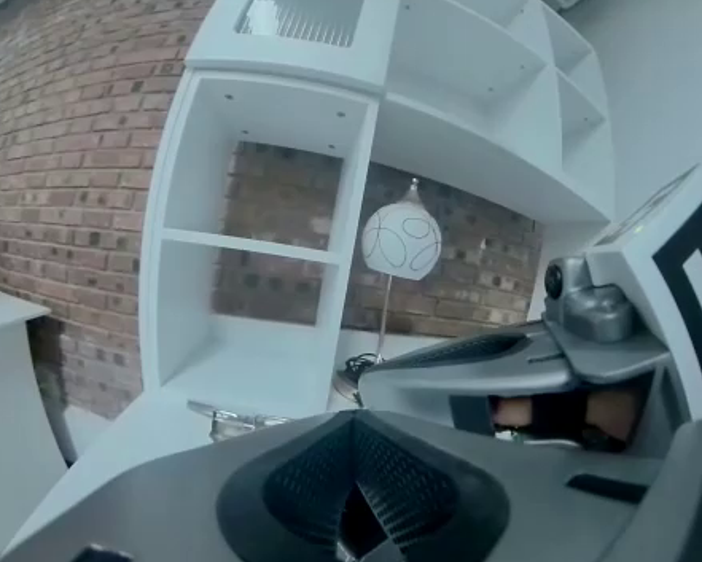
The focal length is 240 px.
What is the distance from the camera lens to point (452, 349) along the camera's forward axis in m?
0.127

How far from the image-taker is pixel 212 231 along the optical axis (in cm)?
46.1

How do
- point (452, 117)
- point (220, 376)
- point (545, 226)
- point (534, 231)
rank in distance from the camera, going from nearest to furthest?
point (452, 117) < point (220, 376) < point (545, 226) < point (534, 231)

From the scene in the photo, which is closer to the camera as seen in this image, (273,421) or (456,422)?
(456,422)

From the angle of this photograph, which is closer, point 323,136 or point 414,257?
point 414,257

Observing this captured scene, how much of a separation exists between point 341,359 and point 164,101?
0.879 metres

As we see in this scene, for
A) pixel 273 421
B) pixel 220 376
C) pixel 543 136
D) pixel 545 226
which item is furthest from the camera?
pixel 545 226

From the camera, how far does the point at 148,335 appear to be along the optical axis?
11.36 inches

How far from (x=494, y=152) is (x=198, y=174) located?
528 mm

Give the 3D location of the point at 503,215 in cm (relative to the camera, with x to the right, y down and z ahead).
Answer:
(51.6, -22.4, 72.6)

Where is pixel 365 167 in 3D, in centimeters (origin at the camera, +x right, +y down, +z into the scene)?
(2.0, -16.0, 32.4)

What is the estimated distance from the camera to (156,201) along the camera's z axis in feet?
0.893

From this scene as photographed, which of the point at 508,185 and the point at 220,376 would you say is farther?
the point at 508,185

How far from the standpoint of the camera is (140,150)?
498mm

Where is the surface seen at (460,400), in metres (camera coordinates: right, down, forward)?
(0.043, 0.046, 0.082)

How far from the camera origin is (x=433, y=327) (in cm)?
72.1

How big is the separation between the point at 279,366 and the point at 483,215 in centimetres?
73.4

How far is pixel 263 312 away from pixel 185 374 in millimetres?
279

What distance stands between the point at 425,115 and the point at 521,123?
373mm

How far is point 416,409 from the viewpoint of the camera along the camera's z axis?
3.90 inches

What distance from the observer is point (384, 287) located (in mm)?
674

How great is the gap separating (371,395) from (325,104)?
1.310ft

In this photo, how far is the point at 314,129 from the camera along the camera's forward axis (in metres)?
0.413
